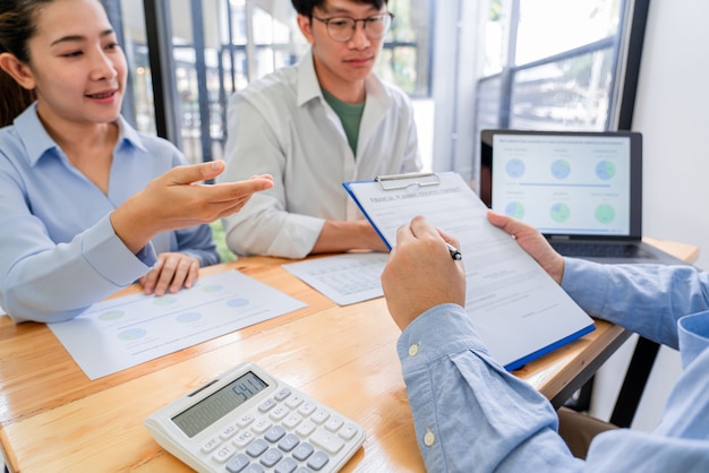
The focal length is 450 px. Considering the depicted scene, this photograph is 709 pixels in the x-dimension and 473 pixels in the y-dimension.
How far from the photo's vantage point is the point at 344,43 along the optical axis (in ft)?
3.93

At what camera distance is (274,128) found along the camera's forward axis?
1214mm

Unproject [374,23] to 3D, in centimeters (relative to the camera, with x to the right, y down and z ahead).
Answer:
(5, -57, 120)

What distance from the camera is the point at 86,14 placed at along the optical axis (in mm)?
938

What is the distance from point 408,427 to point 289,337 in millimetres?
252

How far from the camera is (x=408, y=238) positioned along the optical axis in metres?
0.57

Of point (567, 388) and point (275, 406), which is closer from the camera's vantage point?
point (275, 406)

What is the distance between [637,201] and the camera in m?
1.09

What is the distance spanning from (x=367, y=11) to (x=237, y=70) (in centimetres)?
78

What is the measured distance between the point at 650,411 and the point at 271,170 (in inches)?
53.2

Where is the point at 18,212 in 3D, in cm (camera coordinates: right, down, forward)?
(-60, -4, 81)

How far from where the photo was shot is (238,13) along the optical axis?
5.67 ft

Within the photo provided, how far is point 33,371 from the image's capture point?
592 mm

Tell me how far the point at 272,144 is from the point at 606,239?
874 mm

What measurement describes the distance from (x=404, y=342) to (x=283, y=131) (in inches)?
34.0

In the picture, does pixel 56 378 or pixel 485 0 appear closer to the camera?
pixel 56 378

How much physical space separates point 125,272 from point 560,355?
662 mm

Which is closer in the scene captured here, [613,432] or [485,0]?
[613,432]

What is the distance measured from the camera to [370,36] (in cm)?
121

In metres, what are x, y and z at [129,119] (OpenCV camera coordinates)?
(-0.81, -0.42, 1.63)

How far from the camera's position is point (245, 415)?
47 centimetres

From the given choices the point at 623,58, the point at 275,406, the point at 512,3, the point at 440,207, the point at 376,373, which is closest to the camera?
the point at 275,406

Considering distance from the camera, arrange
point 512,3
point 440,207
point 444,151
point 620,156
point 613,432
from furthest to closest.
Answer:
point 444,151, point 512,3, point 620,156, point 440,207, point 613,432
